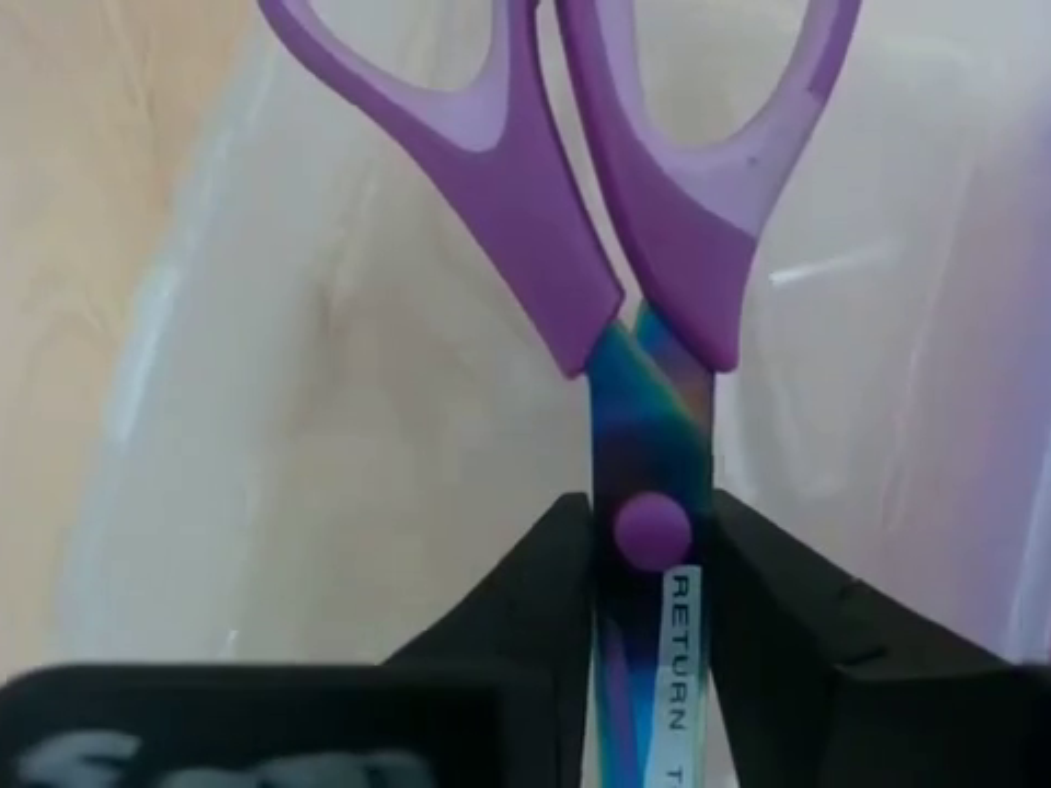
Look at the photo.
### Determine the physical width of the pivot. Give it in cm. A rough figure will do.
1 cm

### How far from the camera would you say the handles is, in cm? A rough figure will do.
8 cm

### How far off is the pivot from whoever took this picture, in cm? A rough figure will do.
8 cm

